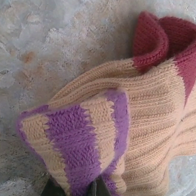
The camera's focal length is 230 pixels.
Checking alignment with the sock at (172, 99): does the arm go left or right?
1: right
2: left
1
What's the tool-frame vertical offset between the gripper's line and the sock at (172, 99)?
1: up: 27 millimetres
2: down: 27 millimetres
1
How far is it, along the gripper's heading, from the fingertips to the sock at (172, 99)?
20 millimetres.
